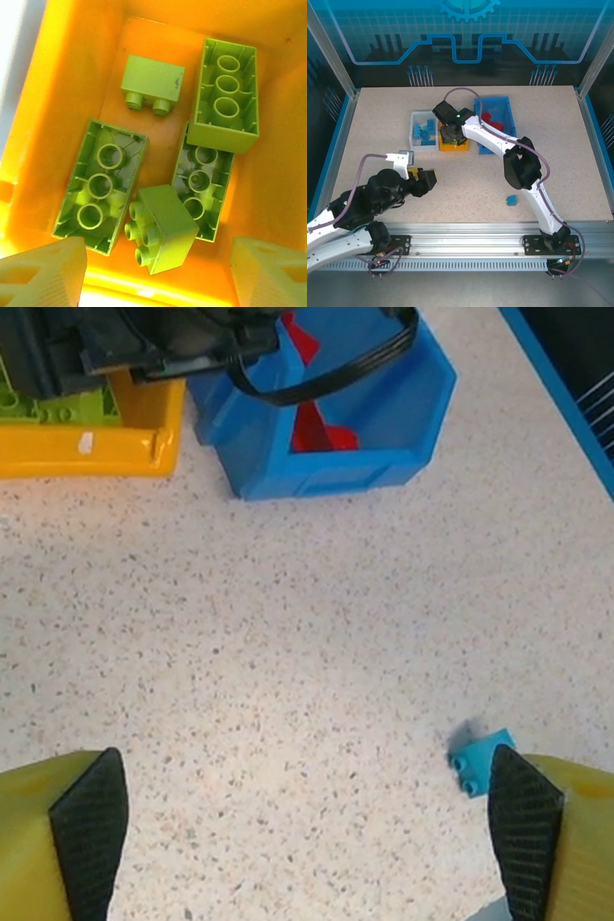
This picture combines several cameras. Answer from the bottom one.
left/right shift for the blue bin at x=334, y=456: right by 1.5cm
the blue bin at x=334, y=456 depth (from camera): 43.5cm
